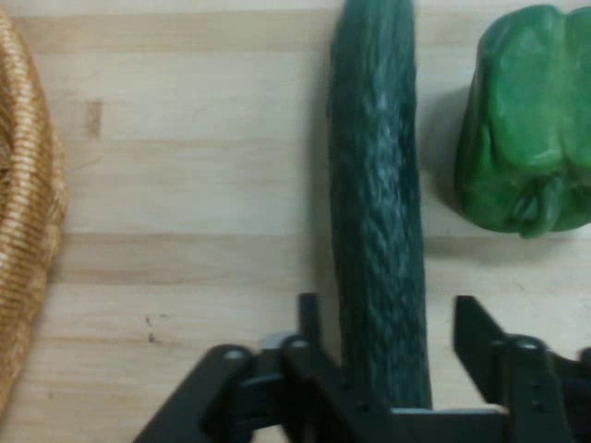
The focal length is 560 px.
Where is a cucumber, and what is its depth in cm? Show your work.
Location: (375, 184)
Edges: (331, 206), (419, 202)
Apparent span = √((419 - 331)² + (206 - 202)²) = 88 px
True span ≈ 3.3 cm
Depth = focal length × true span / apparent span = 560 × 3.3 / 88 = 21.0 cm
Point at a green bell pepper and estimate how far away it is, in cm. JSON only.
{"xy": [530, 128], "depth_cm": 19.2}
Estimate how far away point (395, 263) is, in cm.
19.6
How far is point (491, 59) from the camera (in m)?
0.20
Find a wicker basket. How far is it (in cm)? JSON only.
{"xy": [23, 231], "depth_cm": 19.7}
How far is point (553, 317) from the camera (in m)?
0.24
